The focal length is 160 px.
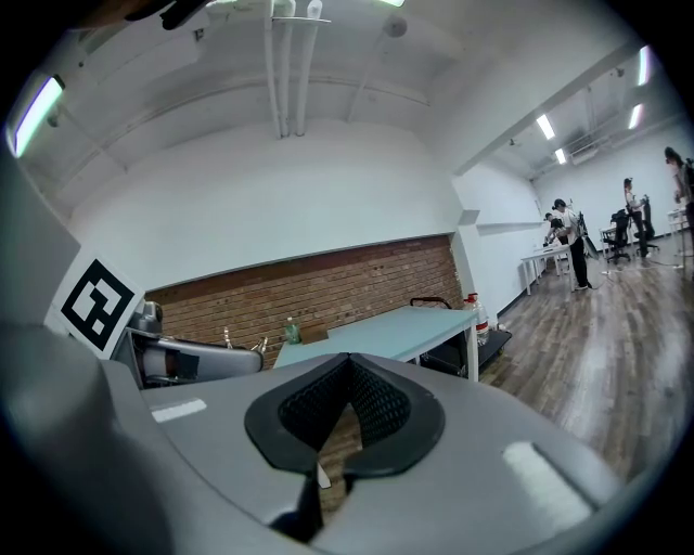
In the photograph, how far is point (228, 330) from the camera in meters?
1.129

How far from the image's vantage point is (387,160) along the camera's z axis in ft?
5.281

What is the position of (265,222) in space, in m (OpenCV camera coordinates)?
(-0.679, -0.416, 1.201)

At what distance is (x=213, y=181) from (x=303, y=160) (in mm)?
875

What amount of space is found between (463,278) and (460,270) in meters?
0.101

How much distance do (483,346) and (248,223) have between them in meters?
2.339

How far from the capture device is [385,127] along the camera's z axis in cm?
172.2

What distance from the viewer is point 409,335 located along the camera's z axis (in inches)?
32.44

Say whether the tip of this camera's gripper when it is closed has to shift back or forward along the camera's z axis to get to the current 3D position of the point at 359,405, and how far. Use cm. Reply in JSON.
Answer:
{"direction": "back", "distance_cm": 1.8}

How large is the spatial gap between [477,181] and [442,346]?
268.5cm

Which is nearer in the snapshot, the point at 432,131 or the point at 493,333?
the point at 493,333

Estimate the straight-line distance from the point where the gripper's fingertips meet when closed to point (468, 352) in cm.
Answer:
111.8

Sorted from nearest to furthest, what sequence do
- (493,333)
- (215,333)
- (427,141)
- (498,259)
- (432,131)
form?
(215,333) < (493,333) < (432,131) < (427,141) < (498,259)

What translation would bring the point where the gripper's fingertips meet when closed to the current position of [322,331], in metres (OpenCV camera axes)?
(-0.180, 0.345, 0.990)

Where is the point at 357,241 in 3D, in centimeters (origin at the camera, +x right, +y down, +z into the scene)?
(6.8, -28.3, 138.0)

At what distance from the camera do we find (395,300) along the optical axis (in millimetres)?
1545

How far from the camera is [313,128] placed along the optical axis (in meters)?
1.441

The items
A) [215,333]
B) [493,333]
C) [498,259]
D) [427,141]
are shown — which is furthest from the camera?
[498,259]

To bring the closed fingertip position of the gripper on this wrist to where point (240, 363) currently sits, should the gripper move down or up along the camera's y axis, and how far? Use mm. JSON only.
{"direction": "down", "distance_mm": 24}

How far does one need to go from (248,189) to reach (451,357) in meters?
2.280

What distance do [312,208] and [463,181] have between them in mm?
1877

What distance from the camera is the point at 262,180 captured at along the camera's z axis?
4.068 ft

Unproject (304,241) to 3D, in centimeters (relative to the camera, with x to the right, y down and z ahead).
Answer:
(-36.0, -26.4, 126.2)

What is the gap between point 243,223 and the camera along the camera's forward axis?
1.155m

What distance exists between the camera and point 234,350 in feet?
0.385

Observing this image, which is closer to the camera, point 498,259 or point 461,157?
point 461,157

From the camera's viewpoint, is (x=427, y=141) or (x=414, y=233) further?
(x=427, y=141)
